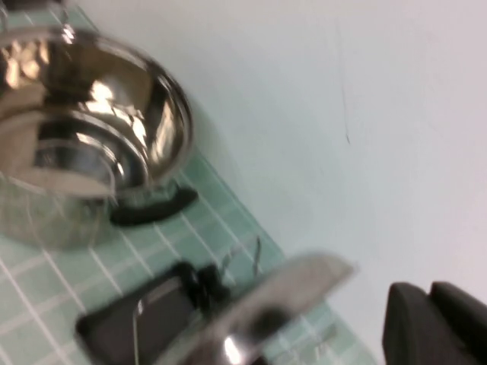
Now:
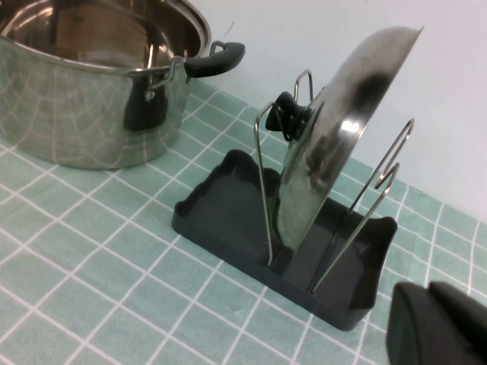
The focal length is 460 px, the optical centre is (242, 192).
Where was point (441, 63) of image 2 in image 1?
[421, 262]
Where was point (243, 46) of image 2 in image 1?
[196, 194]
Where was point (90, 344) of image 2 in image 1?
out of view
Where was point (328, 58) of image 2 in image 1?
[318, 199]
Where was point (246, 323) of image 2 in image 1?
out of view
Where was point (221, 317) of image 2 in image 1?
out of view
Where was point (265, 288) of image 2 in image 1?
out of view
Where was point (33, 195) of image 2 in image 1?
out of view
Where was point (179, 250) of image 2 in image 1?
out of view
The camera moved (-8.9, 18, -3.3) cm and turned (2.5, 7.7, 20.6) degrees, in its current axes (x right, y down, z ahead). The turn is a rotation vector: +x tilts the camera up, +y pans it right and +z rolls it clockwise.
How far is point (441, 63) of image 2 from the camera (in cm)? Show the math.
In image 1: (421, 262)
Lens distortion: small
Without the rotation = (421, 262) rotated by (-2.5, -7.7, -20.6) degrees = (371, 224)
Shift in y = 224 - 63 = 161 px
Pixels from centre = 224 - 192 = 32 px
Depth = (focal length * move down - pixels from centre * move ahead) / shift = (460 * 18 - 32 * (-3.3)) / 161 = (8280 - (-105.6)) / 161 = 8385.6 / 161 = 52.1 cm
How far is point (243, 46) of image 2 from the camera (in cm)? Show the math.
In image 1: (196, 194)
Lens distortion: small
Without the rotation = (196, 194) rotated by (-2.5, -7.7, -20.6) degrees = (141, 242)
Shift in y = 242 - 46 = 196 px
Pixels from centre = 242 - 192 = 50 px
Depth = (focal length * move down - pixels from centre * move ahead) / shift = (460 * 18 - 50 * (-3.3)) / 196 = (8280 - (-165)) / 196 = 8445 / 196 = 43.1 cm
